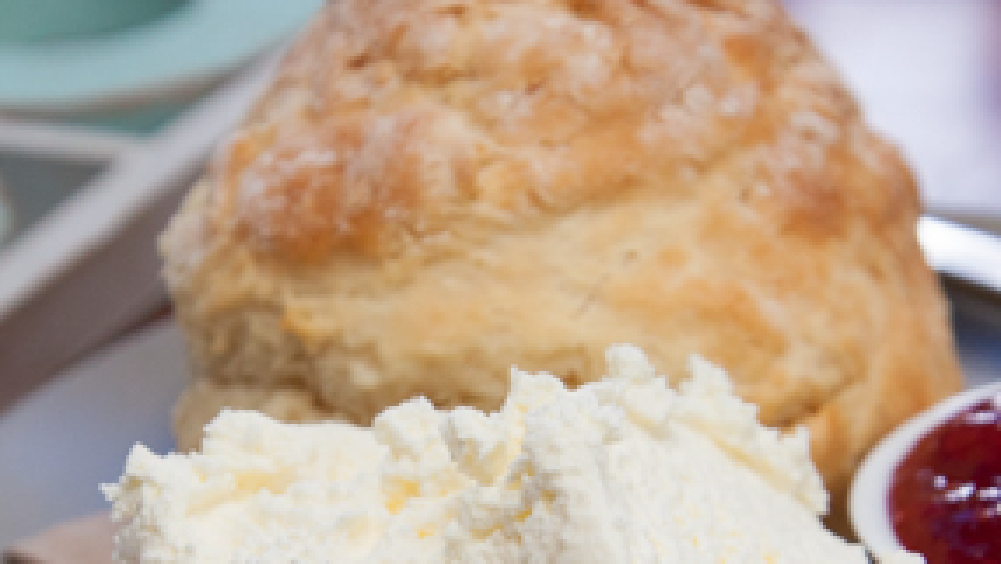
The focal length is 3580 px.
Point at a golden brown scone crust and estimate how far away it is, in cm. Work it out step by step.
Position in the image: (554, 197)
Edge pixels: (197, 183), (911, 211)
Span in the image = sqrt((911 - 197)^2 + (211 - 183)^2) = 715 px
Physical span: about 8.2 cm
Distance = focal length * physical span / span in the image = 3580 * 8.2 / 715 = 41.1 cm
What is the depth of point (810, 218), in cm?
41.2
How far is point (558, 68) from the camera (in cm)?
41.1
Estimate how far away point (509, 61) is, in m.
0.411
